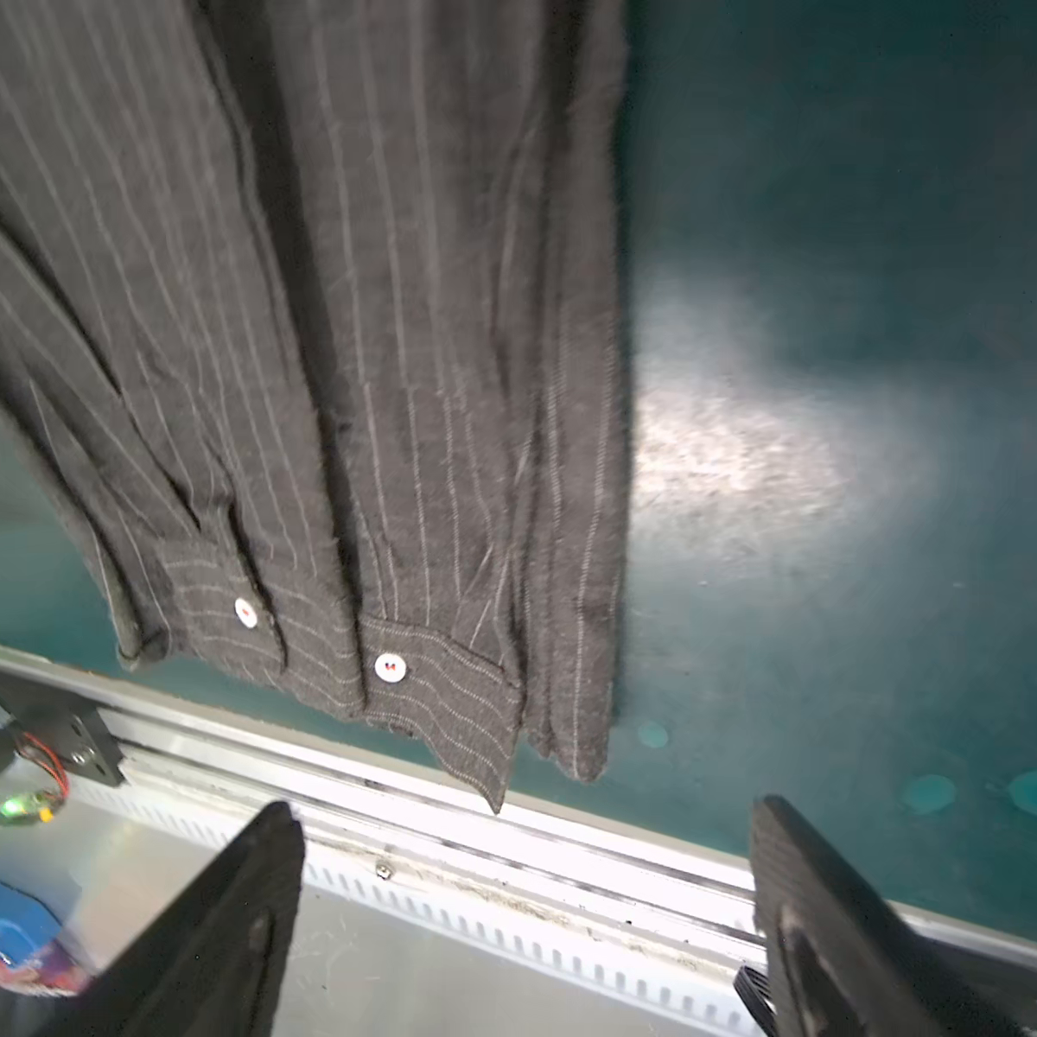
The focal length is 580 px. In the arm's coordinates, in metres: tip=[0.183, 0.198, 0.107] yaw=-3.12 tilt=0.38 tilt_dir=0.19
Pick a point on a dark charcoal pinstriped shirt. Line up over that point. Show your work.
Dark charcoal pinstriped shirt: at (251, 225)
Where the gripper would land: (614, 532)
Gap right in the image ≈ -0.090 m
Gap up in the image ≈ 0.075 m
Image right, in the arm's axes = (cos(yaw), sin(yaw)) = (cos(-3.12), sin(-3.12)) = (-1.000, -0.022)
Image up, in the arm's axes = (-sin(yaw), cos(yaw)) = (0.022, -1.000)
Move = gap right × image right + gap up × image up = -0.090 × (-1.000, -0.022) + 0.075 × (0.022, -1.000) = (0.092, -0.073) m
New position = tip + move = (0.183, 0.198) + (0.092, -0.073) = (0.275, 0.125) m
Length of the move = √(0.092² + (-0.073)²) = 0.117 m
Lined up to begin with (within 0.02 m)? 0.117 ≥ 0.02, so no
